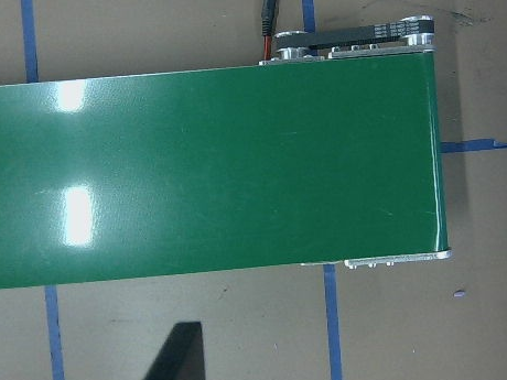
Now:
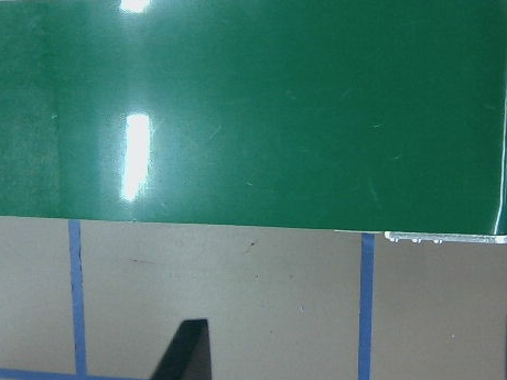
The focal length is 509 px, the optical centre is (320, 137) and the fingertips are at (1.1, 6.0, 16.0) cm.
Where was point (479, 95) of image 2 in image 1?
[409, 136]
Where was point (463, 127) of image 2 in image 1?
[399, 163]
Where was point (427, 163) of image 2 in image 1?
[372, 196]
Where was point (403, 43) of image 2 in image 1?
[343, 99]
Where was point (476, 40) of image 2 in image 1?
[402, 91]
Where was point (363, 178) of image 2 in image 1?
[320, 216]
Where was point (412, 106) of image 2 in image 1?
[355, 150]
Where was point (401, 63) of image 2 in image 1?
[343, 115]
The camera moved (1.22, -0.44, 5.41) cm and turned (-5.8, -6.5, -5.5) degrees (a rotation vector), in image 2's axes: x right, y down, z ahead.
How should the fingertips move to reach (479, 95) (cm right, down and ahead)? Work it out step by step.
In image 1: (409, 136)
Lens distortion: small
With the camera's turn undone = (409, 136) rotated by (5.8, 6.5, 5.5) degrees = (473, 95)
Parallax in x = 473 − 479 = -6 px, too small to triangulate
Depth by eye ≈ 32.0 cm
Right of the camera = (x − centre x) × depth / focal length = (479 − 320) × 32.0 / 509 = 10.0 cm
Down from the camera = (y − centre y) × depth / focal length = (95 − 137) × 32.0 / 509 = -2.6 cm
From the fingertips = (right, down, depth) − fingertips = (10.0, -2.6, 32.0) − (1.1, 6.0, 16.0) = (8.9, -8.6, 16.0) cm
Between the fingers? no
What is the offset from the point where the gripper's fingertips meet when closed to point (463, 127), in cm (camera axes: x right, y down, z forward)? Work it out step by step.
In image 1: (399, 163)
Lens distortion: small
With the camera's turn undone = (399, 163) rotated by (5.8, 6.5, 5.5) degrees = (459, 122)
Parallax in y = 122 − 127 = -5 px, too small to triangulate
Depth by eye ≈ 32.3 cm
Right of the camera = (x − centre x) × depth / focal length = (463 − 320) × 32.3 / 509 = 9.1 cm
Down from the camera = (y − centre y) × depth / focal length = (127 − 137) × 32.3 / 509 = -0.6 cm
From the fingertips = (right, down, depth) − fingertips = (9.1, -0.6, 32.3) − (1.1, 6.0, 16.0) = (8.0, -6.6, 16.3) cm
Between the fingers? no
